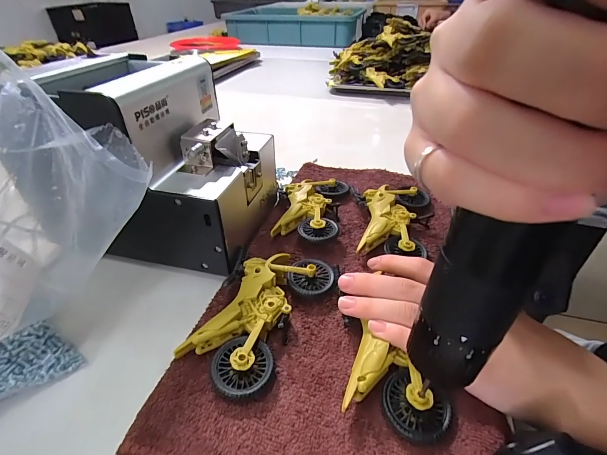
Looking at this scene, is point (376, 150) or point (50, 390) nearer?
point (50, 390)

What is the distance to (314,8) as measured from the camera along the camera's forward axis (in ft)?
4.206

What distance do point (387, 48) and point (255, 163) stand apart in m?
0.587

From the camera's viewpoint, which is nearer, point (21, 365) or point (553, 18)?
point (553, 18)

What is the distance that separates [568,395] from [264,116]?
2.336 ft

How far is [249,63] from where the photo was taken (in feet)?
3.018

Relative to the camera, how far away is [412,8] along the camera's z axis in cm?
158.9

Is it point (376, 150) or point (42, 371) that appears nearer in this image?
point (42, 371)

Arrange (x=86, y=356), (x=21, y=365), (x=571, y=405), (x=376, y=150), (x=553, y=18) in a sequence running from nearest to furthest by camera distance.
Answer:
(x=553, y=18) < (x=571, y=405) < (x=21, y=365) < (x=86, y=356) < (x=376, y=150)

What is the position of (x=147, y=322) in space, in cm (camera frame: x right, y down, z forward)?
(-11.7, 7.1, 24.5)

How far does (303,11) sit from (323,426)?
1295 mm

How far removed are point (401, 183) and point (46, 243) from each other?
1.113 ft

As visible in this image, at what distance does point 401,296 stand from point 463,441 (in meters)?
0.081

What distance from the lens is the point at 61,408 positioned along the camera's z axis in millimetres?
193

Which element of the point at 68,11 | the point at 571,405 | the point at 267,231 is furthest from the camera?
the point at 68,11

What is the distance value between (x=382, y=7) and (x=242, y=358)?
72.58 inches

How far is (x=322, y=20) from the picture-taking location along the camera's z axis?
3.660 feet

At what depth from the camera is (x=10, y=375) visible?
0.619 feet

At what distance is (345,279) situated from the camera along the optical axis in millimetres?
234

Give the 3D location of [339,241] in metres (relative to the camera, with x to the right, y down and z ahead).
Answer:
(0.034, 0.014, 0.307)

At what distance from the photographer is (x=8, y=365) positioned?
18.9cm

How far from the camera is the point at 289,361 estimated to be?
0.212 metres

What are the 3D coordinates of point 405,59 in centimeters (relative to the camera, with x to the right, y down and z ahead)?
(22.6, -37.4, 72.9)
